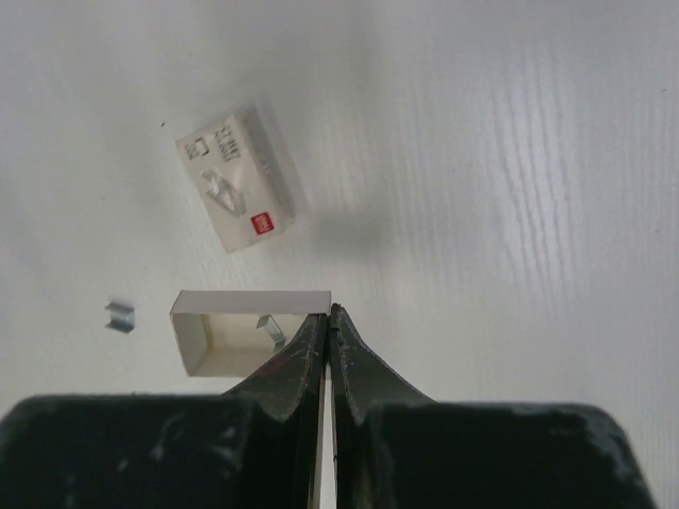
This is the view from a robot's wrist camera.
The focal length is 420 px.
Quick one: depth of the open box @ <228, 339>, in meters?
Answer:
Depth: 0.146 meters.
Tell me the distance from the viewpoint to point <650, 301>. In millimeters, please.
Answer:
I'd estimate 177 millimeters.
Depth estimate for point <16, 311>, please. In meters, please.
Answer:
Roughly 0.248 meters.
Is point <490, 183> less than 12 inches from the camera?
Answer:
yes
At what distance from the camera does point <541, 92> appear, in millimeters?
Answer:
It's roughly 157 millimeters from the lens.
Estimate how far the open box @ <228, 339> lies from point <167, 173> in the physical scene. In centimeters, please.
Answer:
About 9.6 centimeters.
